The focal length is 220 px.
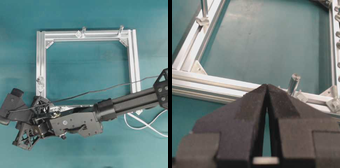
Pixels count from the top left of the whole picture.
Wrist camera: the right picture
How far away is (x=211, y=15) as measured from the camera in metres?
0.445

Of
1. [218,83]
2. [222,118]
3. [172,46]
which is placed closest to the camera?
[222,118]

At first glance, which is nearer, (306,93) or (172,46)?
(306,93)

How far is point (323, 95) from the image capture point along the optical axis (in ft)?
1.159

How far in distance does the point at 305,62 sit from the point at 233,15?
19.1 centimetres

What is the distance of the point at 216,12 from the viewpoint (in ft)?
1.505

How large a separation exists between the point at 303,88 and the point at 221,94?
143mm

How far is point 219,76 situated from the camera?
0.389m

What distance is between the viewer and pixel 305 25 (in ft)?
1.598

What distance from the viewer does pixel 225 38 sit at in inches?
17.44

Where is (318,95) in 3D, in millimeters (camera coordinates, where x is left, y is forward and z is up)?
(-98, 351, -18)

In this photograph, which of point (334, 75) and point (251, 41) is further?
point (251, 41)

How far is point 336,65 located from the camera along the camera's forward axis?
0.392 meters

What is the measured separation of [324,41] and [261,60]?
0.148 meters

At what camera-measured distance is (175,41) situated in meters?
0.428

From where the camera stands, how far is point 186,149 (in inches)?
2.67

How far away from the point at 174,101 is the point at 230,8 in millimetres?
257

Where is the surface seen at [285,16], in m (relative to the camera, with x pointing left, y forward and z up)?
(-0.066, 0.499, 0.151)

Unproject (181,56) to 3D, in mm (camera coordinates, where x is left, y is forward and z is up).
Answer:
(125, 375, 46)

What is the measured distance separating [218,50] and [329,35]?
0.235 metres

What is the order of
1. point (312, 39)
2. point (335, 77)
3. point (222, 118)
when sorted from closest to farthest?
point (222, 118) → point (335, 77) → point (312, 39)

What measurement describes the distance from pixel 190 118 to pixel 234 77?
10.3 cm

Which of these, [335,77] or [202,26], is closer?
[335,77]
